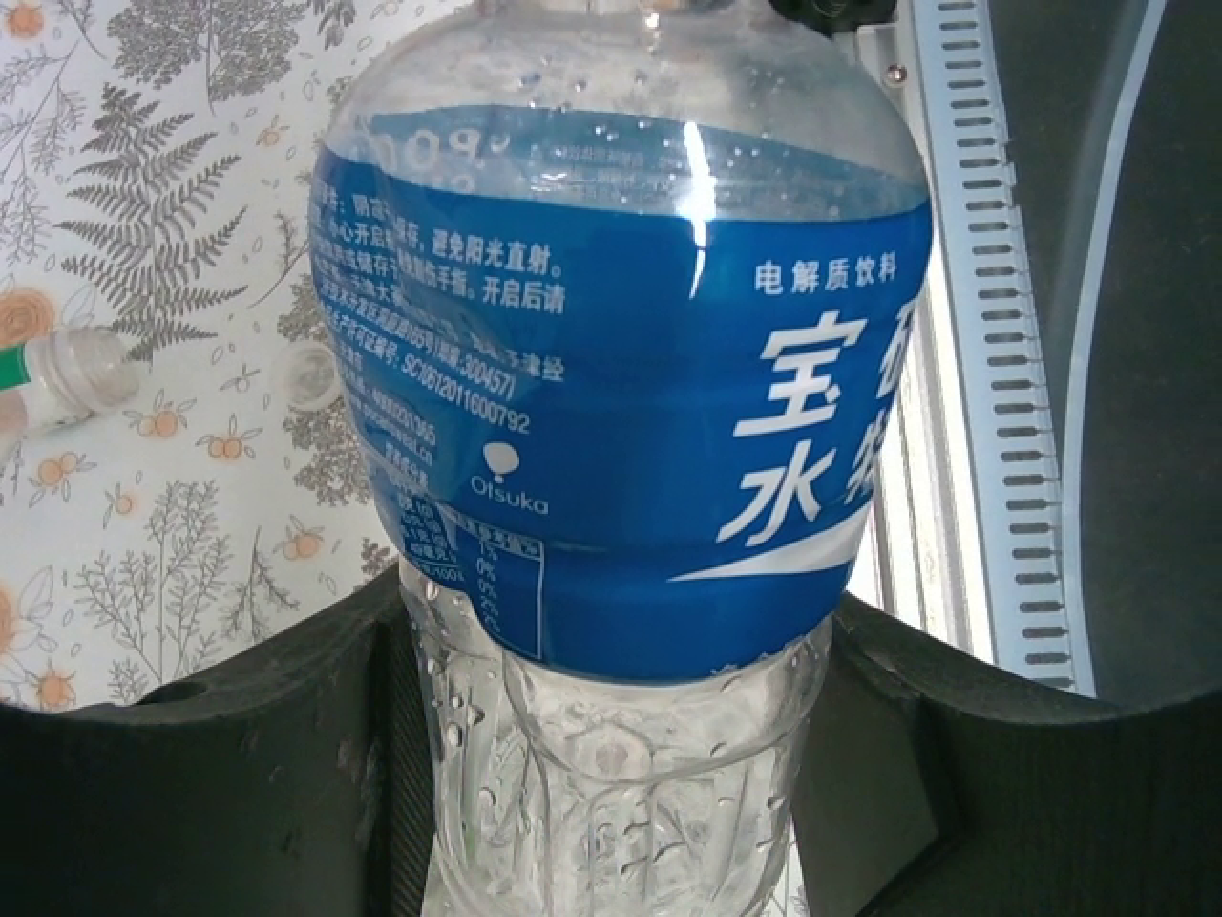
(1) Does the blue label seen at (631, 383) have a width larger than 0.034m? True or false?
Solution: True
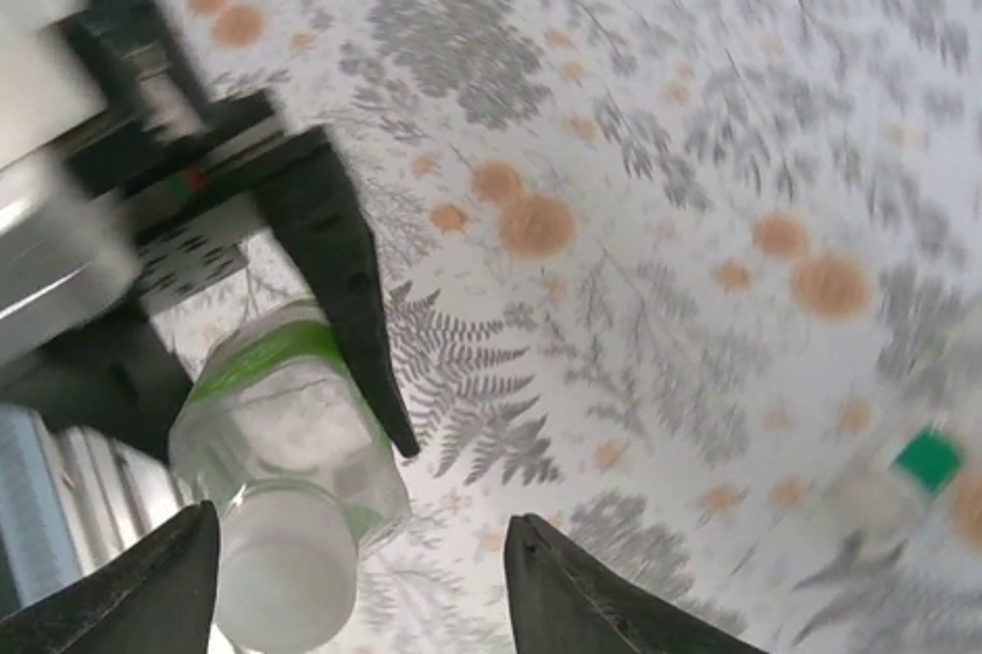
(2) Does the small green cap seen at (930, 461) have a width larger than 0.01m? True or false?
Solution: True
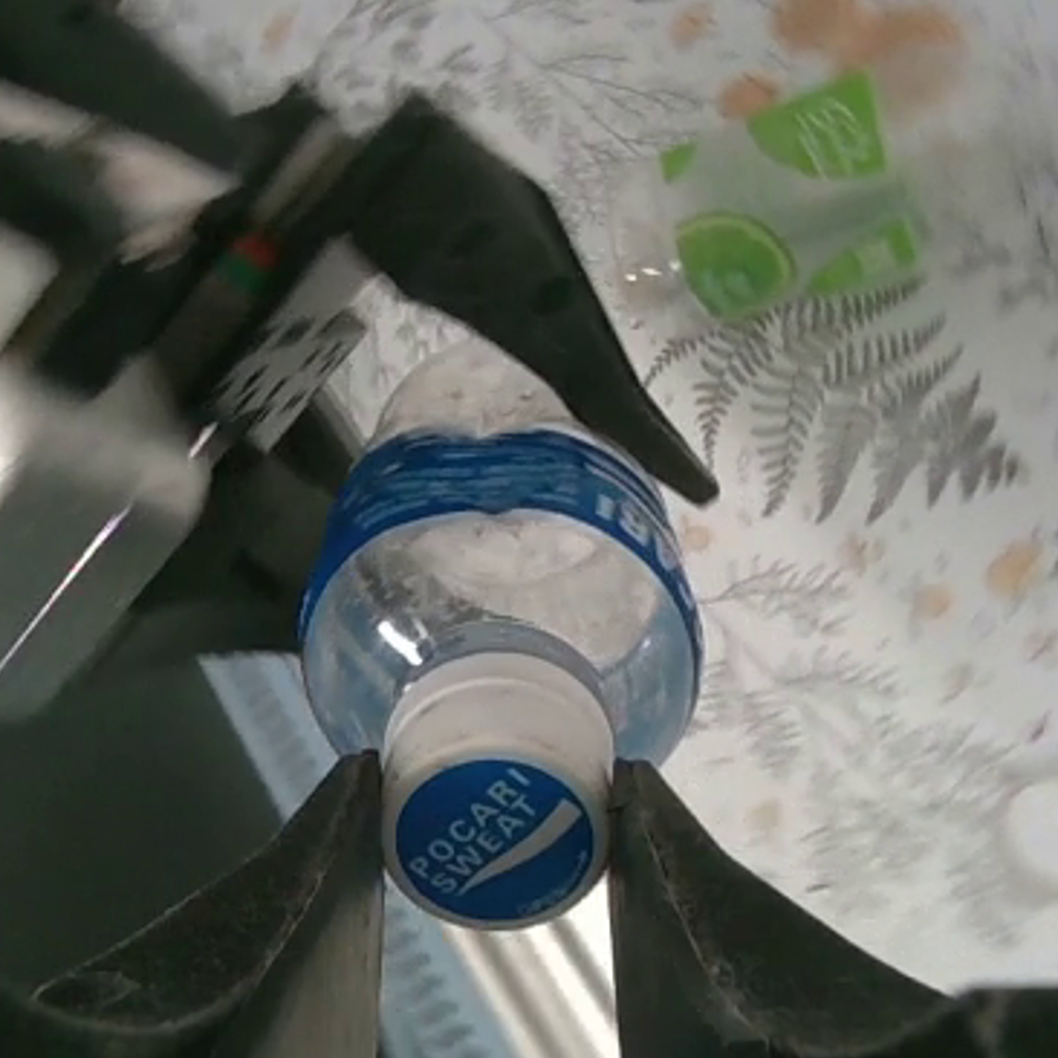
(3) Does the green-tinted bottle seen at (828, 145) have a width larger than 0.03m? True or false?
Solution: True
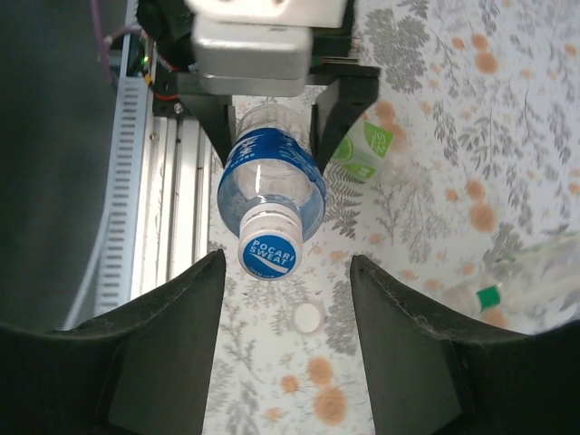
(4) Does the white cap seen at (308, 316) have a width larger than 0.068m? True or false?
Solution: False
